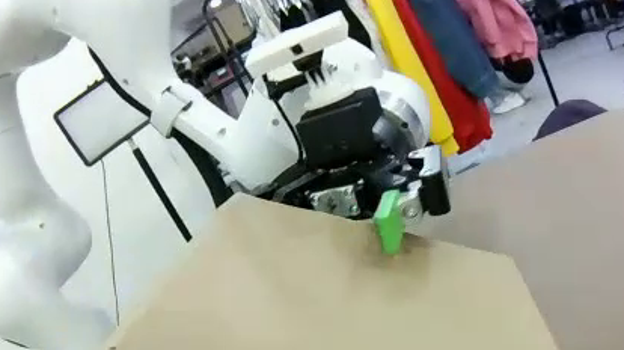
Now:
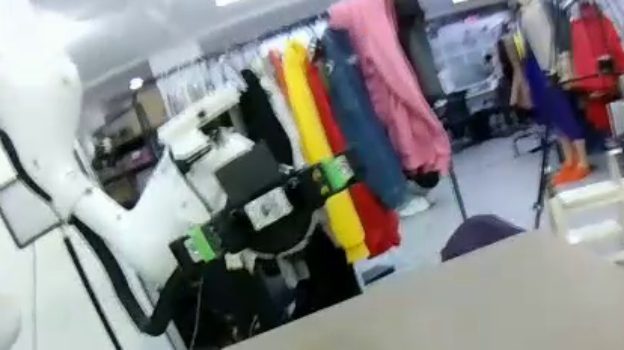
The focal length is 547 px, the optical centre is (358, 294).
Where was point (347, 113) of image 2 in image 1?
[425, 4]
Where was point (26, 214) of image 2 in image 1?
[93, 132]
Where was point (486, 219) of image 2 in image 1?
[577, 104]
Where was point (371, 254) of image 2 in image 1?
[461, 148]
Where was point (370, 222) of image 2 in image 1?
[458, 116]
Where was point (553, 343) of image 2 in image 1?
out of view
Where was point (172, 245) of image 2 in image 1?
moved
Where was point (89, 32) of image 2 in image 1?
out of view
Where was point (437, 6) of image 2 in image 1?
out of view
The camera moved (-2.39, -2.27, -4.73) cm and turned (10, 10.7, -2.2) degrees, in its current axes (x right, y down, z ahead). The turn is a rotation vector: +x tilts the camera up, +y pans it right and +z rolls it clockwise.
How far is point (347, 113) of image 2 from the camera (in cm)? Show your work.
In image 1: (425, 4)
Lens distortion: too large to triangulate
Depth ≈ 168.2 cm
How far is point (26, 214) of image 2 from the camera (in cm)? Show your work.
In image 1: (93, 132)
Lens distortion: too large to triangulate
Depth ≈ 83.6 cm
